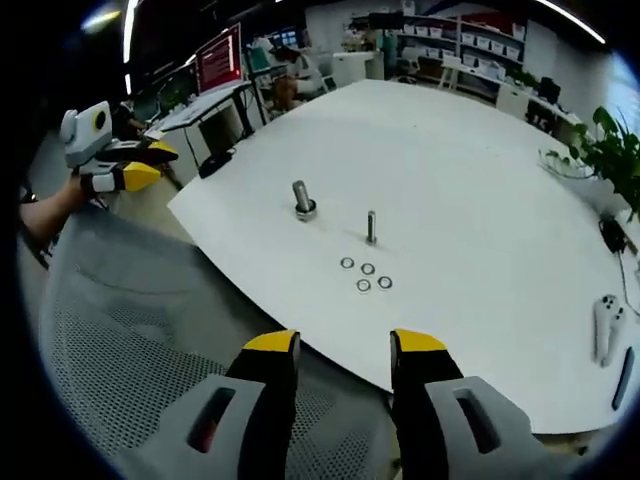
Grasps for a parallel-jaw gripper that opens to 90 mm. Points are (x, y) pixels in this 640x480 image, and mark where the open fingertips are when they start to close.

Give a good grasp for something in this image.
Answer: [[290, 199], [315, 197]]

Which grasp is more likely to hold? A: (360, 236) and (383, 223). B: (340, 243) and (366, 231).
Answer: A

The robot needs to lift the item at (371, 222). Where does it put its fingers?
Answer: [[359, 241], [382, 217]]

